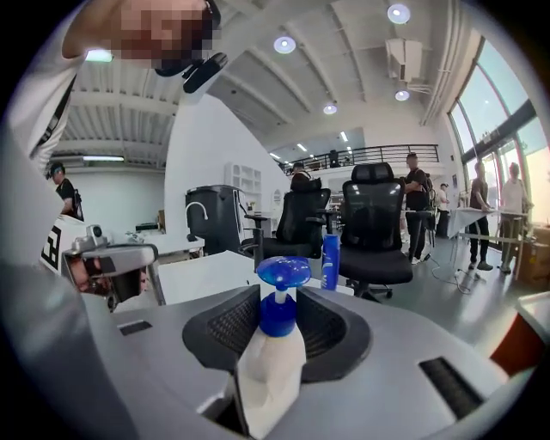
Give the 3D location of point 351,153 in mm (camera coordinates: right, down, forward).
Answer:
(3430, -3311, 5215)

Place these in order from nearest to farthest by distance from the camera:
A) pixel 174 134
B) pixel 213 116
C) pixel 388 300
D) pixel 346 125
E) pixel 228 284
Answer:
pixel 228 284 < pixel 388 300 < pixel 174 134 < pixel 213 116 < pixel 346 125

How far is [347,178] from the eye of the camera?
5.12 meters

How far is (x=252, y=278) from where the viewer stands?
1.527ft

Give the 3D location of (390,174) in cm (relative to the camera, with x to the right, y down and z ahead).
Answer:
(89.3, -39.4, 80.4)

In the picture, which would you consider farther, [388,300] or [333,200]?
[333,200]

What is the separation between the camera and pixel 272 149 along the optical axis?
695.7 centimetres

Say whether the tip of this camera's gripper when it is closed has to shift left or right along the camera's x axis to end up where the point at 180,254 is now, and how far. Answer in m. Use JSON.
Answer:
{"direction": "left", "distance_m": 0.823}

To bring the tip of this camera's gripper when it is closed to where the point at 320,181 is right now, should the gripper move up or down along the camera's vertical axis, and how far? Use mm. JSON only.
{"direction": "up", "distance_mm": 476}

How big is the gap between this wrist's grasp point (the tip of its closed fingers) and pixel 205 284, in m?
0.41

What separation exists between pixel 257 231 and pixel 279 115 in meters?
7.13

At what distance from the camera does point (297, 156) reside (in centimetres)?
794.0

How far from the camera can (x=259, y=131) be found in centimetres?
638.7

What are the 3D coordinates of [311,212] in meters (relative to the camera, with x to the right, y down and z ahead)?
(0.323, -0.105, 1.235)

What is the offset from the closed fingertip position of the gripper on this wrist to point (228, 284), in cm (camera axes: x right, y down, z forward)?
(-16.9, 16.0, 30.8)

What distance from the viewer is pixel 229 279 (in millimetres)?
447

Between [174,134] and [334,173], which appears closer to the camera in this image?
[174,134]

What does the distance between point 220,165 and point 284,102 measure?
16.552ft

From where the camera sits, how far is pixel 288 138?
6.34m

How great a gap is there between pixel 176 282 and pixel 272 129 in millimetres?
8161

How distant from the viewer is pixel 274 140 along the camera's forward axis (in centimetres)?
673.4

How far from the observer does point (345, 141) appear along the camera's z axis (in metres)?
5.99

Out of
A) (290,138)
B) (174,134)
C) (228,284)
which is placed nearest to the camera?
(228,284)

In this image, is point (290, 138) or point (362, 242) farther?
point (290, 138)

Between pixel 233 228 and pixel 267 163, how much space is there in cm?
295.8

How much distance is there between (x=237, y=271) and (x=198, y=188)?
1.23 m

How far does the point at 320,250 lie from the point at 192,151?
2.63m
